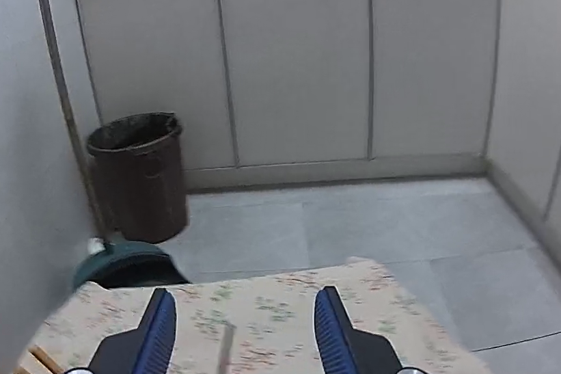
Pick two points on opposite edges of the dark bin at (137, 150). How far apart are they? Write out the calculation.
Actual span ~ 23.7 cm
Edge pixels: (93, 182), (183, 175)
Span in the image = sqrt((183 - 93)**2 + (182 - 175)**2) = 90 px
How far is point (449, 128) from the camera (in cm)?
118.3
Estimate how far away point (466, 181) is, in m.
1.249
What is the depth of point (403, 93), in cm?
113.3
